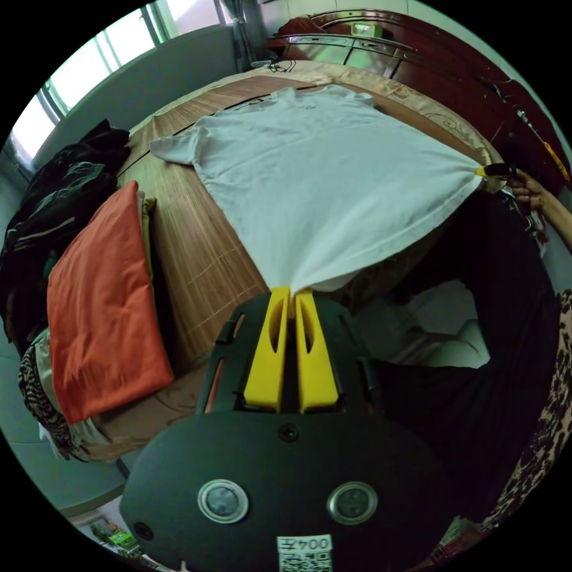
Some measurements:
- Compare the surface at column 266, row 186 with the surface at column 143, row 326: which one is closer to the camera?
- the surface at column 143, row 326
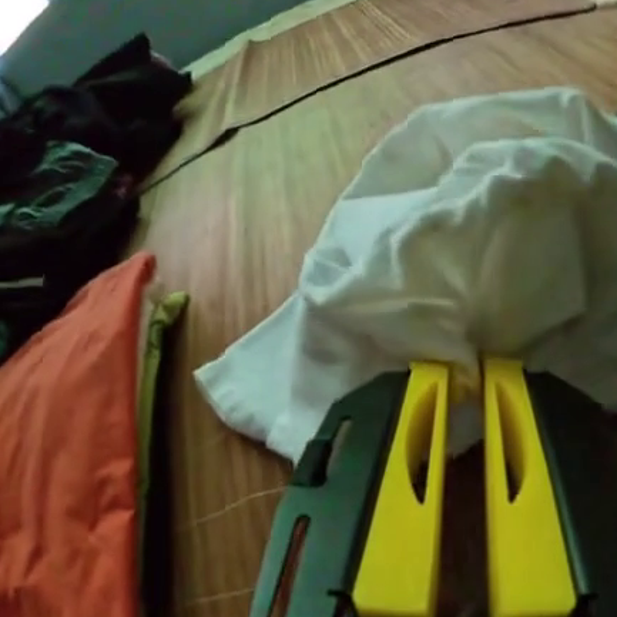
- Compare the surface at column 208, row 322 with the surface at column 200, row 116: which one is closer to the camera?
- the surface at column 208, row 322
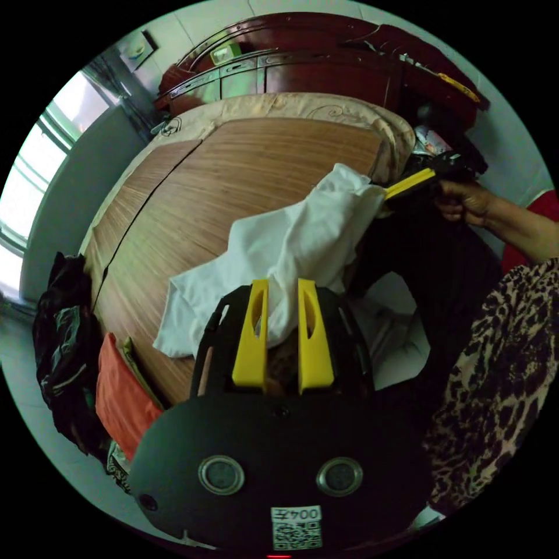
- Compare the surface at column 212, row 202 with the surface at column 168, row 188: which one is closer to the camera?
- the surface at column 212, row 202
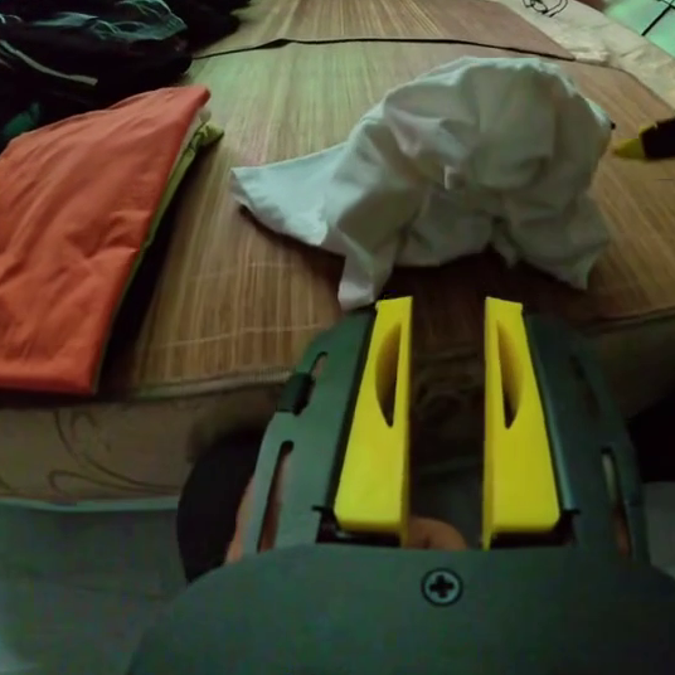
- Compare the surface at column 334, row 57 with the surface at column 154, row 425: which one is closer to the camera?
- the surface at column 154, row 425
